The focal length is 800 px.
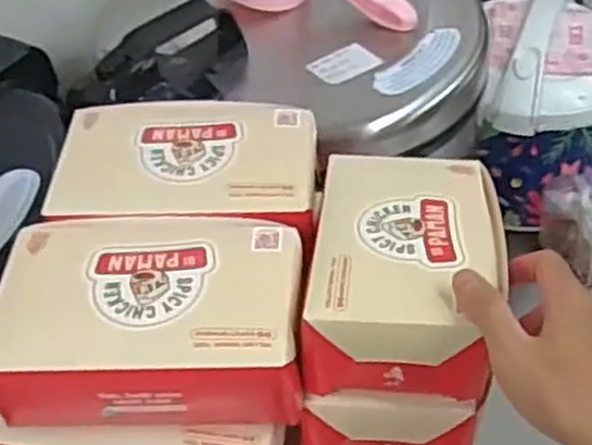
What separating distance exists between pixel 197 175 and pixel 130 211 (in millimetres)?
51

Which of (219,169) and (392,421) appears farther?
(219,169)

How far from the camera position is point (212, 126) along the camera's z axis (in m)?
0.602

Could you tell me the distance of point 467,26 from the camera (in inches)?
30.81

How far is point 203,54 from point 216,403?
0.378 meters

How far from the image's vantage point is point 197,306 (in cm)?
48.1

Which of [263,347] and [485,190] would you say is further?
[485,190]

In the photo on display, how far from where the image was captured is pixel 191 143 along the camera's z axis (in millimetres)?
593

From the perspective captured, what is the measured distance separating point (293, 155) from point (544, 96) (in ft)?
1.465

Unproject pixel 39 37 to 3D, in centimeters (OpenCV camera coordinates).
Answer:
(-26.9, -19.5, 93.1)

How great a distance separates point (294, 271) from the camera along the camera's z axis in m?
0.505

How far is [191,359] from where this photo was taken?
459mm

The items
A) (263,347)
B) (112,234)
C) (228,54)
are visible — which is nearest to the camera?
(263,347)

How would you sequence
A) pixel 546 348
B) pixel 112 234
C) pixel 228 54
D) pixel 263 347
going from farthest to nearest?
1. pixel 228 54
2. pixel 112 234
3. pixel 263 347
4. pixel 546 348

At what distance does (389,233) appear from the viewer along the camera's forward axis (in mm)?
513

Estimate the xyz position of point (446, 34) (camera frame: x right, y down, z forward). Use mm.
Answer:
(144, -177, 762)

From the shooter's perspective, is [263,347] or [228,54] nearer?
[263,347]

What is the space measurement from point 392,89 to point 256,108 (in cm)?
13.8

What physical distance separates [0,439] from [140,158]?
203mm

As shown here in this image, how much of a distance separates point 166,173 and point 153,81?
141mm

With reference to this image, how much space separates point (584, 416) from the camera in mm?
372

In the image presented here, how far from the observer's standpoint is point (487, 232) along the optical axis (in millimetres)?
525

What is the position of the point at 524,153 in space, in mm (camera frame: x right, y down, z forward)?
(273, -82, 941)
